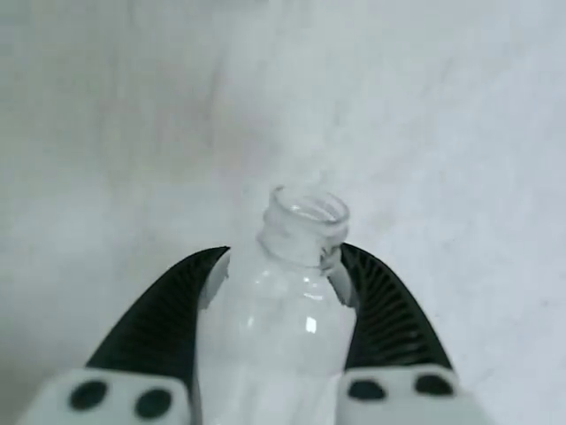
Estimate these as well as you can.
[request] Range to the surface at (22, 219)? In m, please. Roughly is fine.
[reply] 0.16
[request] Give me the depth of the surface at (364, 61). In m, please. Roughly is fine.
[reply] 0.17
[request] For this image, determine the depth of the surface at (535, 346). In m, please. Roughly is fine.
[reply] 0.20
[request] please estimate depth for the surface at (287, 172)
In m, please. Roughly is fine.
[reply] 0.17
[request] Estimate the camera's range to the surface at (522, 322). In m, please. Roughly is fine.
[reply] 0.19
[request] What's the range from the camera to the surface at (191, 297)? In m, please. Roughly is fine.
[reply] 0.11
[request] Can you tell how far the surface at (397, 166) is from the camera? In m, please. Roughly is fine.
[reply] 0.18
